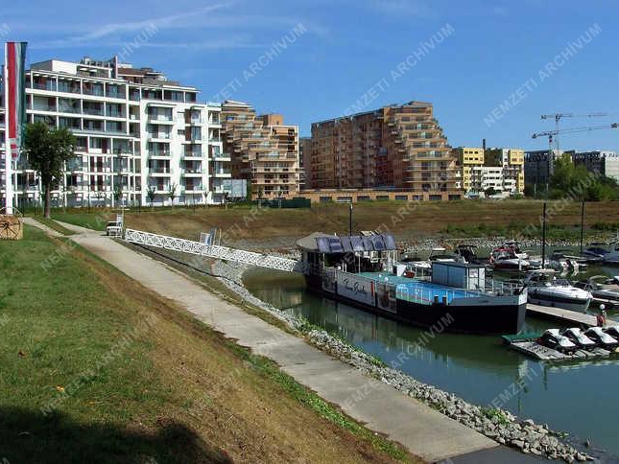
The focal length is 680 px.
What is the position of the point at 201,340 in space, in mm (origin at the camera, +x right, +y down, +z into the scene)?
(-3197, 3244, 20582)

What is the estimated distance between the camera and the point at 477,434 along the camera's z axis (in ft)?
52.9

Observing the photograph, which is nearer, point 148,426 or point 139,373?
point 148,426

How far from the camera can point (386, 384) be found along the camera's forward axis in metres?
20.1

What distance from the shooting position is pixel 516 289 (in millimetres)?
33738

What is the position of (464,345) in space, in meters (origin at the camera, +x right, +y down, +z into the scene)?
(7.34, 5.41, 31.71)

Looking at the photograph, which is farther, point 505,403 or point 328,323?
point 328,323

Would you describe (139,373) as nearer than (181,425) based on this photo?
No

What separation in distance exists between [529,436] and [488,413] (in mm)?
2235

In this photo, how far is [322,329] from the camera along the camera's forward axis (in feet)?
117

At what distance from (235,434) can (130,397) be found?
1.90m

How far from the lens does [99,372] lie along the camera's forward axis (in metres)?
12.8

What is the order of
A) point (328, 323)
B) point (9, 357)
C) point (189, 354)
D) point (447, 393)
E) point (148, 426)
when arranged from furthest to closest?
point (328, 323), point (447, 393), point (189, 354), point (9, 357), point (148, 426)

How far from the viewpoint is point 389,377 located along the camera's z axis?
2234 cm

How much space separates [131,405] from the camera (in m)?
11.5

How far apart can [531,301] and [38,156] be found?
45.9 metres

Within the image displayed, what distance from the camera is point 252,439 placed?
1178 cm

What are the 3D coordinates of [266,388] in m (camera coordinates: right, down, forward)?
(-1.02, 3.77, 16.46)

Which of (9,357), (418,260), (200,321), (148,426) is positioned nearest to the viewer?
(148,426)

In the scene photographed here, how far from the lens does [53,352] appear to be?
45.0ft

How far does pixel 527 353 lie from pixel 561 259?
1396 inches

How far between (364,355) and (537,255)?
169ft

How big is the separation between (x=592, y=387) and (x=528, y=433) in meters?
8.35
